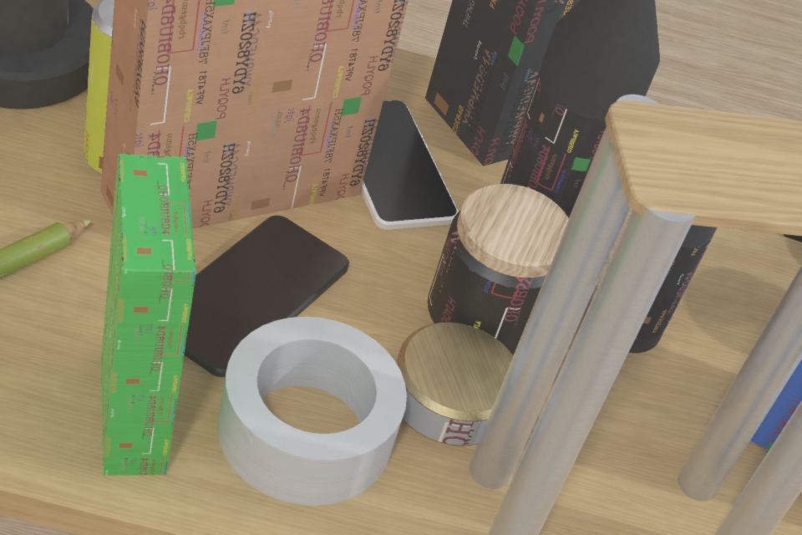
Q1. For the log: distance between the phone at pixel (403, 175) and the can at pixel (451, 380)? Give it in inches.
A1. 9

Q2. Given 50 inches, is the can at pixel (451, 380) nearer the camera than that?
A2. Yes

Q3. i need the depth for the phone at pixel (403, 175)
Give it in inches.
A3. 43

Q4. Depth of pixel (427, 3) from the viewer? Give it in inches.
A4. 115

Q5. Tell me if pixel (169, 365) is nearer to the camera than 10 inches.
A5. No

Q6. In this picture, how far from the camera is pixel (460, 110)? Give it in inches.
A6. 45

Q7. How far does the camera sit from pixel (647, 126)? Give it in inches.
A7. 27

